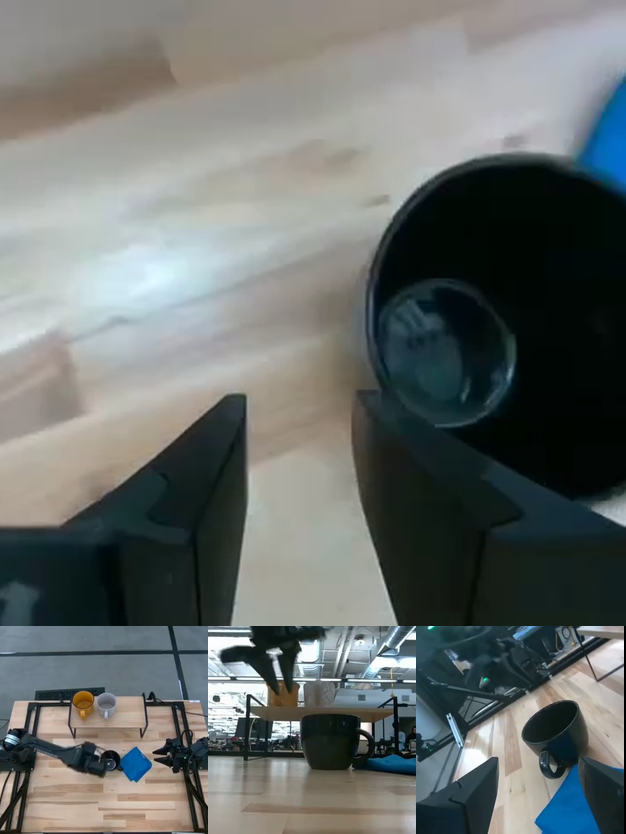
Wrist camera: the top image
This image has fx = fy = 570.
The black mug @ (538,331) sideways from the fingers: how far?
right 10.9 centimeters

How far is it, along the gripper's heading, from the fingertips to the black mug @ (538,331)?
11.8 centimeters

